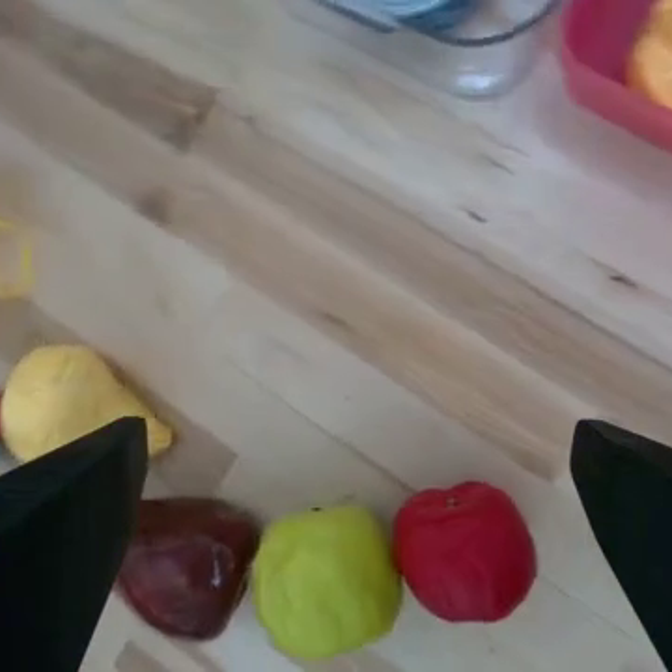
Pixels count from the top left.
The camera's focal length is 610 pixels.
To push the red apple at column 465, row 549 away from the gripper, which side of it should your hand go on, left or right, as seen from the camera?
Left

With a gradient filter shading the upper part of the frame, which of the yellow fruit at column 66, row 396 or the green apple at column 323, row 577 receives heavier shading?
The yellow fruit

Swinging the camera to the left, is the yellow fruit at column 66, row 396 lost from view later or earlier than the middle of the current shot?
Later

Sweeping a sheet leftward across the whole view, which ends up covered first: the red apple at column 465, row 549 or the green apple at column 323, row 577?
The red apple

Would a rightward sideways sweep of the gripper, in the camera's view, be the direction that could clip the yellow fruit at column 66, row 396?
No

